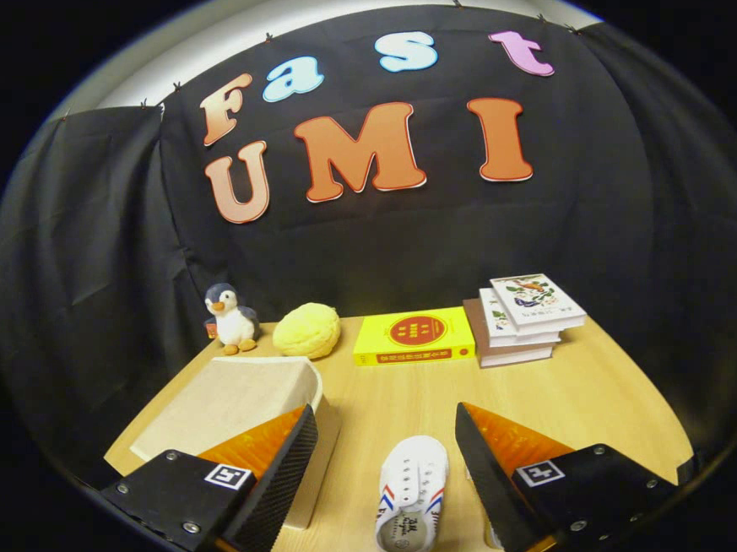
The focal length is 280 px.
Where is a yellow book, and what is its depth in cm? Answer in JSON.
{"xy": [412, 337], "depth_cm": 60.8}
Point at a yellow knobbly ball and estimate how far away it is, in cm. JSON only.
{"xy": [306, 330], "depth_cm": 60.8}
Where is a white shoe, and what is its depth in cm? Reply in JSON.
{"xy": [415, 463], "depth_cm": 27.7}
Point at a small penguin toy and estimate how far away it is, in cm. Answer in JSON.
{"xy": [235, 322], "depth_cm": 71.5}
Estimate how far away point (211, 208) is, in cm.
88.2
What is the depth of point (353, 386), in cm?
52.4
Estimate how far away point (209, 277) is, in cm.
100.7
